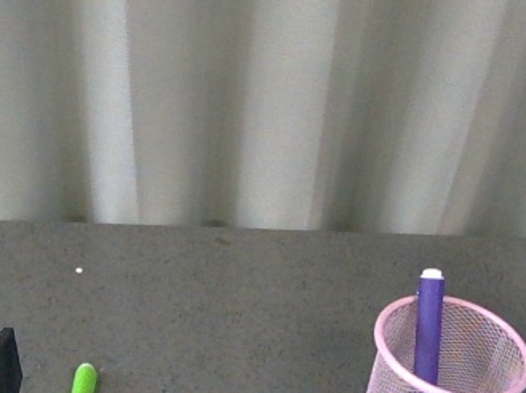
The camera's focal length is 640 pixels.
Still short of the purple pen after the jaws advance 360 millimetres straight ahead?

no

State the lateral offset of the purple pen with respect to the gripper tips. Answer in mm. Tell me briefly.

125 millimetres to the right or so.

